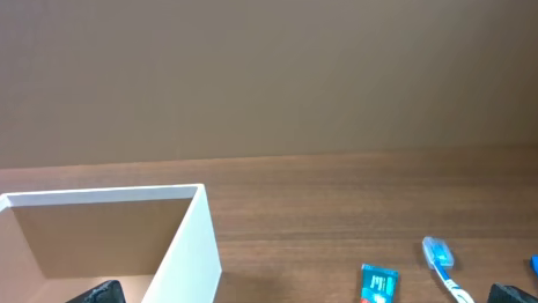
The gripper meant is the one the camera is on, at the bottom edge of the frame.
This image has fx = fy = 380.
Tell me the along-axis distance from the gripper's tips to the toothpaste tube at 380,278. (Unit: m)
0.201 m
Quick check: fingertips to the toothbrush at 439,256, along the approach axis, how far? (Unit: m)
0.229 m
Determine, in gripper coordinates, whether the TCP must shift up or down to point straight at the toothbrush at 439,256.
down
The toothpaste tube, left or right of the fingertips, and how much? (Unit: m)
0.058 m to the right
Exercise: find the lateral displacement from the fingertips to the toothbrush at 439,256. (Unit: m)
0.121 m to the right
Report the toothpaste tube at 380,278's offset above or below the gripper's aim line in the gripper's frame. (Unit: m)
0.170 m down
